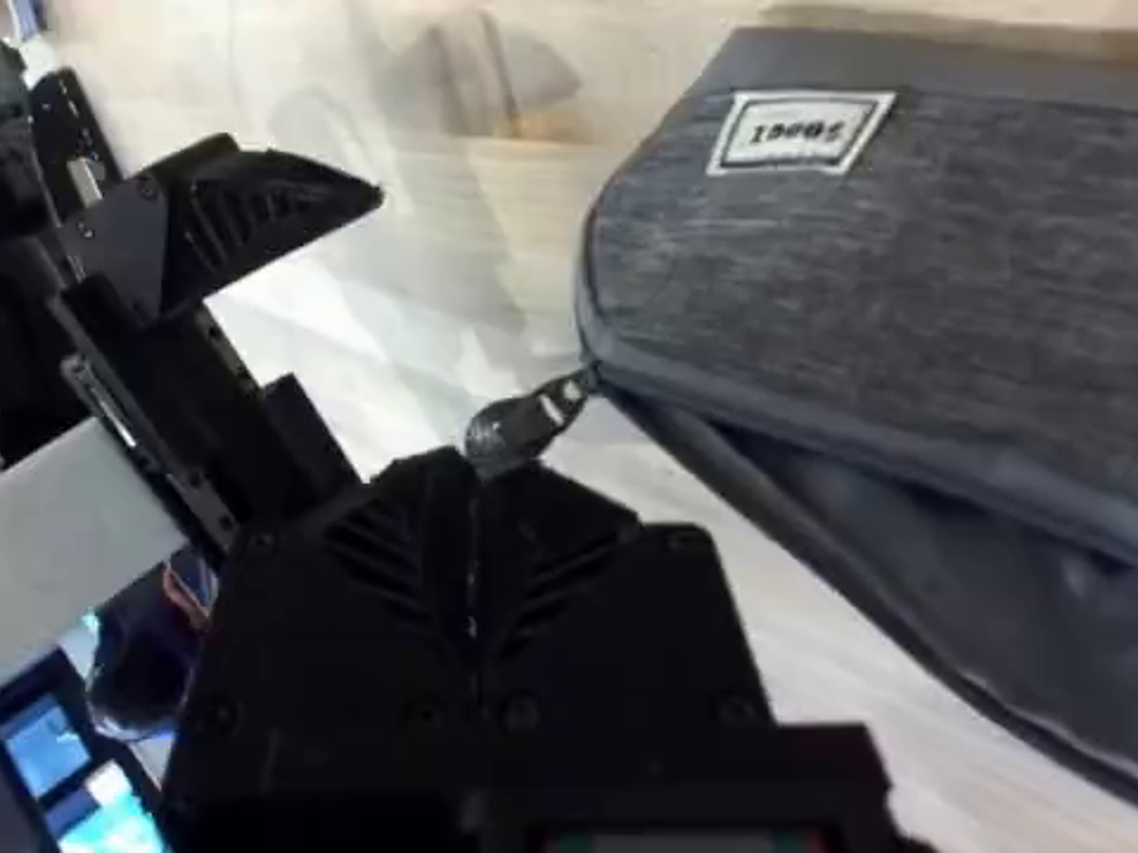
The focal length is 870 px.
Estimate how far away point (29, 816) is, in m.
3.105
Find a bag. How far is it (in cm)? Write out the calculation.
Pixel: (894, 292)
Edges: (856, 602), (1131, 74)
Size in pixels = √((1131 − 856)² + (602 − 74)²) = 595 px
Real size ≈ 11.3 cm
Depth = focal length × real size ÷ size in pixels = 870 × 11.3 ÷ 595 = 16.5 cm
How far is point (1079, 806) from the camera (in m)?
0.286
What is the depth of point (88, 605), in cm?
29.4
